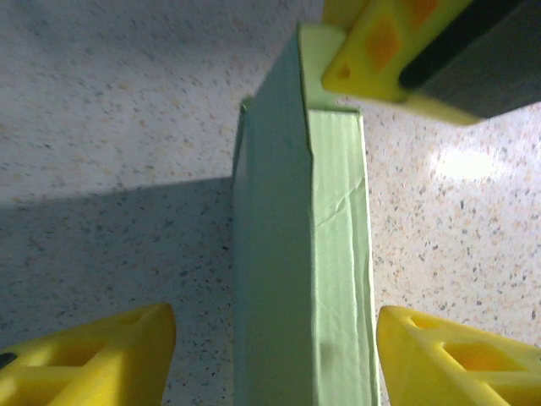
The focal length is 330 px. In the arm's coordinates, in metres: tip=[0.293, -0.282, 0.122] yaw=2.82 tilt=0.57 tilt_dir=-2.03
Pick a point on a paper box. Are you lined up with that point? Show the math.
Paper box: pixel (339, 254)
Going straight down, the gripper lands at: (260, 274)
Offset right in the picture: about 0.021 m
Offset up in the picture: about 0.019 m
Picture right, in the arm's axes = (cos(yaw), sin(yaw)) = (cos(2.82), sin(2.82)) = (-0.949, 0.316)
Picture up, in the arm's axes = (-sin(yaw), cos(yaw)) = (-0.316, -0.949)
Move = offset right * picture right + offset up * picture up = 0.021 * (-0.949, 0.316) + 0.019 * (-0.316, -0.949) = (-0.026, -0.011) m
New position = tip + move = (0.293, -0.282) + (-0.026, -0.011) = (0.267, -0.293) m
Length of the move = sqrt((-0.026)^2 + (-0.011)^2) = 0.028 m
Lined up (within 0.02 m)? 0.028 >= 0.02, so no
